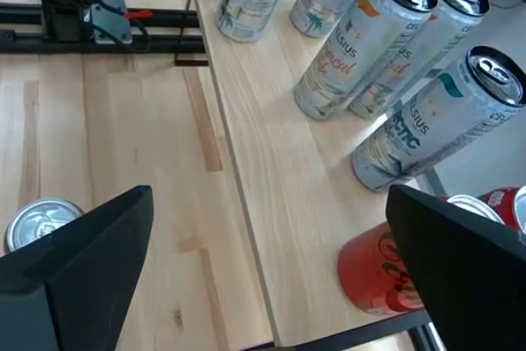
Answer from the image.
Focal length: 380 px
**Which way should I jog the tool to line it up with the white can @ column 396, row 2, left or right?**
Right

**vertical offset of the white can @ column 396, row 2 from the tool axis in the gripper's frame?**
Up 53 mm

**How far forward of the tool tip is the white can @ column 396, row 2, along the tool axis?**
Roughly 194 mm

